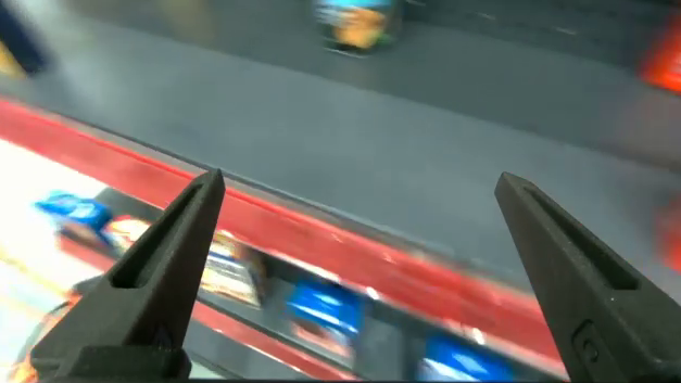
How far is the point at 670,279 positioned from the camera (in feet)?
0.782

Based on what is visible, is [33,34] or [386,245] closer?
[386,245]

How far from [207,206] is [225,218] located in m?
0.193

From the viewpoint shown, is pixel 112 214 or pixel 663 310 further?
pixel 112 214

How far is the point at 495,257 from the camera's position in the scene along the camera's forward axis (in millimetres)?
244

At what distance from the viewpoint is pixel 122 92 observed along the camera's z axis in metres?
0.333

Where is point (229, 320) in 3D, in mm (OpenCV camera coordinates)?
(-190, 221, 596)

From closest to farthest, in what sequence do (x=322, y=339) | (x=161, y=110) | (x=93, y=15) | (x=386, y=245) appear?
(x=386, y=245), (x=161, y=110), (x=93, y=15), (x=322, y=339)

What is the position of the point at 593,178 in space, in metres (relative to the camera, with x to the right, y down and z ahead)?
(0.207, -0.011, 0.288)

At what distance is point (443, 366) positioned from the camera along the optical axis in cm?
43.0

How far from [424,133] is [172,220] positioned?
0.830 feet

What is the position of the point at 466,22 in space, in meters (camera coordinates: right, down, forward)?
(0.144, -0.194, 0.402)

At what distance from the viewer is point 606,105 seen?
1.129ft

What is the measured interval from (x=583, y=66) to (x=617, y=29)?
0.138 ft

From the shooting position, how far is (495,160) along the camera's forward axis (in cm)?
29.6

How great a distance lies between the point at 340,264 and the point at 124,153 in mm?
205

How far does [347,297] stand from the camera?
0.509m

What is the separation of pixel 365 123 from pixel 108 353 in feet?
0.915

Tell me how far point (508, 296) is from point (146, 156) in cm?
29.6

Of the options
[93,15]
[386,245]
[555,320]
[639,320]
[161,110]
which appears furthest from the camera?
[93,15]

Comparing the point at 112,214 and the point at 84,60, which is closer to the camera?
the point at 84,60

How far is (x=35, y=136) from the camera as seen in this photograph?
332 millimetres

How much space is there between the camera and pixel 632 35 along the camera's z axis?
1.169 feet
